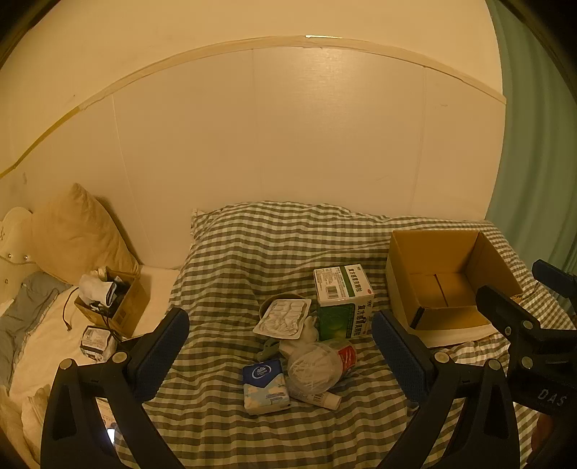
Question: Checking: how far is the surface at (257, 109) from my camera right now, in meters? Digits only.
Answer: 0.408

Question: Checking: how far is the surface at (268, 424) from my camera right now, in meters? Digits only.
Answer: 0.191

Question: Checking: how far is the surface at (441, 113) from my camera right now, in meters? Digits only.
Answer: 0.355

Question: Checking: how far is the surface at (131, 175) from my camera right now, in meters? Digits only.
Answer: 0.503

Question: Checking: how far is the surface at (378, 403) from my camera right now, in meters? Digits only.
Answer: 0.193

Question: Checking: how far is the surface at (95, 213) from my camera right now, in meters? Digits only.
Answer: 0.447

